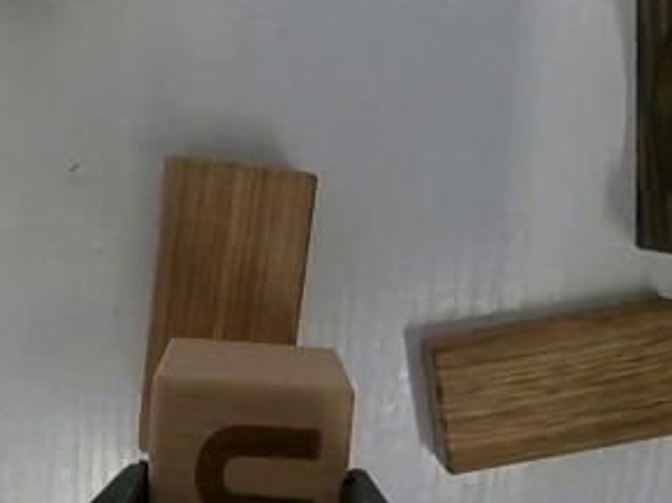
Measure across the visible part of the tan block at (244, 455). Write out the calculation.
Physical size ≈ 2.9 cm
Edge pixels: (152, 449), (349, 462)
Size in pixels = sqrt((349 - 152)^2 + (462 - 449)^2) = 197 px
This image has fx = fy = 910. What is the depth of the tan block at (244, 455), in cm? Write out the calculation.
Depth = focal length * physical size / size in pixels = 910 * 2.9 / 197 = 13.4 cm
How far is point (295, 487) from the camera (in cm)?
13.5
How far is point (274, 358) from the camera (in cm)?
14.7
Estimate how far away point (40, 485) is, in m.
0.215
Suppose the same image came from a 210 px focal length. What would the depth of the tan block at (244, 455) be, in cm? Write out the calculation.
Depth = focal length * physical size / size in pixels = 210 * 2.9 / 197 = 3.1 cm
